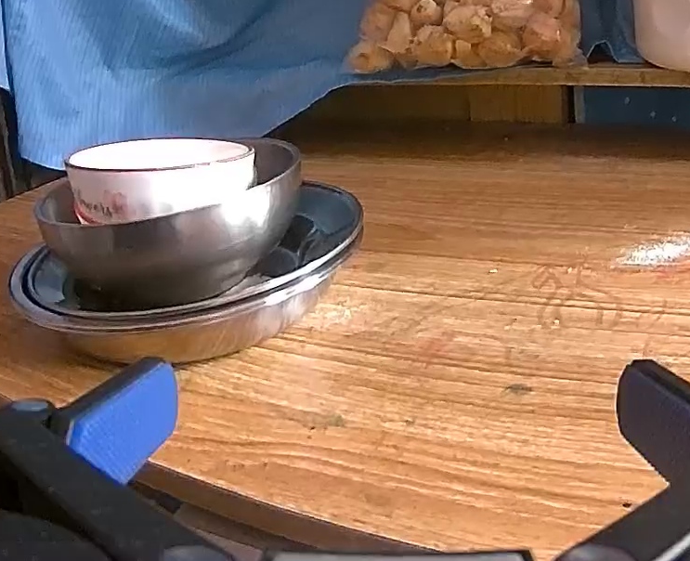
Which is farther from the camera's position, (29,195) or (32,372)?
(29,195)

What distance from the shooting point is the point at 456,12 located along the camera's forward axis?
42.3 centimetres

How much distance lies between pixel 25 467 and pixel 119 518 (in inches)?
0.66

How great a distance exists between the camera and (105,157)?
30.6 centimetres

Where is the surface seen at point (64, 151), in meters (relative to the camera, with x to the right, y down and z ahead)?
(-0.248, -0.107, 0.562)

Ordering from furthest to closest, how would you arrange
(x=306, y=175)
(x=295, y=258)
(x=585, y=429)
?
(x=306, y=175) → (x=295, y=258) → (x=585, y=429)

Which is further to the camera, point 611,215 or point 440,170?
point 440,170

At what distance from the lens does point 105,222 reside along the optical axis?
0.910 feet

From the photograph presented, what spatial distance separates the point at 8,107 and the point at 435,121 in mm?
389

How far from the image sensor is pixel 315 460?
0.675 feet

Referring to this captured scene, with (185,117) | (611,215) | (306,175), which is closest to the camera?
(611,215)

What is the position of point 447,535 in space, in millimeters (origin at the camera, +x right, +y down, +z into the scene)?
(25, 67, 169)

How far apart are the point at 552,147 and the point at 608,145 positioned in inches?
1.75

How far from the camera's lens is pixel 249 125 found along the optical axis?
563 mm

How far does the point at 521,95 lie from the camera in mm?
578

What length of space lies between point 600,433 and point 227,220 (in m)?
0.155

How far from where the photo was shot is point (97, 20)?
55.3 cm

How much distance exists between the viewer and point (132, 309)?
10.81 inches

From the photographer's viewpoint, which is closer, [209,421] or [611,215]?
[209,421]

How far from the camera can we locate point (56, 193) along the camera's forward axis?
0.303 metres

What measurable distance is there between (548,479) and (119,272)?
7.04 inches

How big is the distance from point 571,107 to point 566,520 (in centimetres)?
48.4

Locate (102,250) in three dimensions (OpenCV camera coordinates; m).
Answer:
(-0.097, -0.010, 0.263)
